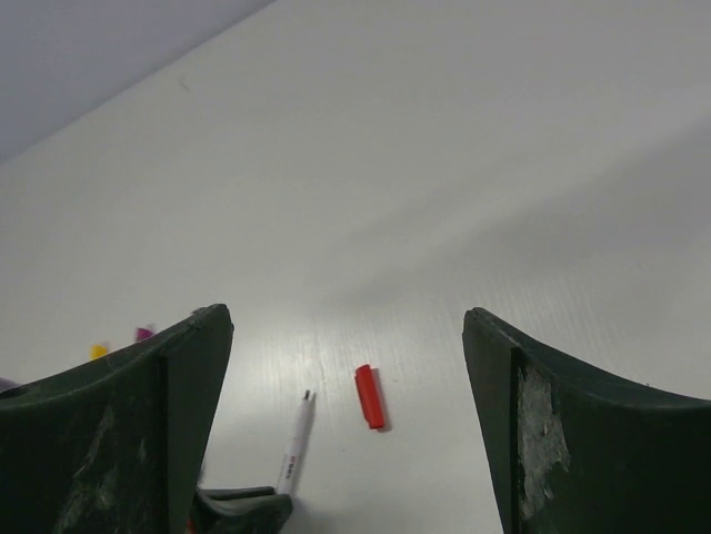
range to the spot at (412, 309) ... 0.313 meters
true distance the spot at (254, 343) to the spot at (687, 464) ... 0.336 meters
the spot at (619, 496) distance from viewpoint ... 0.063 meters
